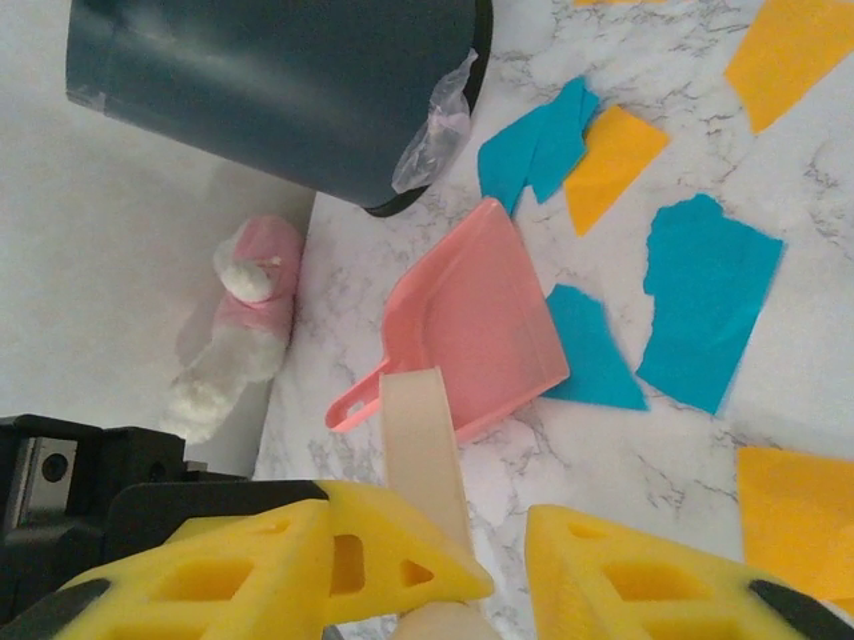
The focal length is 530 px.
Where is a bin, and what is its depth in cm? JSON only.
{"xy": [267, 80], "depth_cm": 35.9}
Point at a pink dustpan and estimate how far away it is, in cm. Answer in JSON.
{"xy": [474, 320], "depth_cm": 36.0}
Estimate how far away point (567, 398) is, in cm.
28.1
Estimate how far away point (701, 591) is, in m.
0.06
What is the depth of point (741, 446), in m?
0.20
